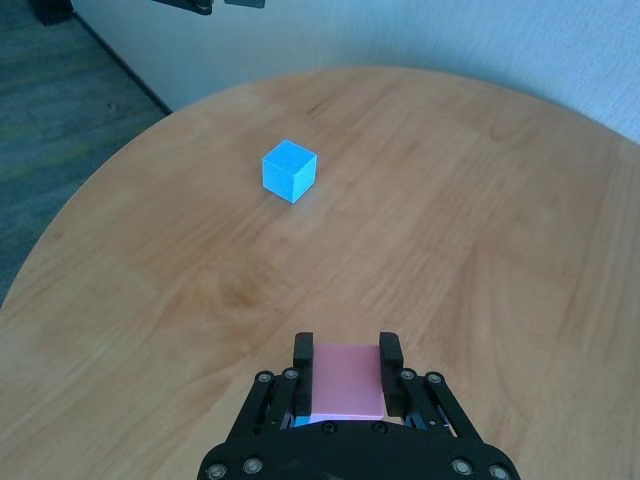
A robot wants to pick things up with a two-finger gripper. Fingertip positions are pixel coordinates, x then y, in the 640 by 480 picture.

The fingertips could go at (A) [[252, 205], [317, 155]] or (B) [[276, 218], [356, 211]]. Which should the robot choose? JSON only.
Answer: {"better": "A", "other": "misses"}

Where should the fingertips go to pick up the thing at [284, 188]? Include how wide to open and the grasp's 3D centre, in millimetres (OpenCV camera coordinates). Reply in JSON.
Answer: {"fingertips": [[250, 181], [325, 175]], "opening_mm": 62, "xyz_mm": [-25, -51, 318]}

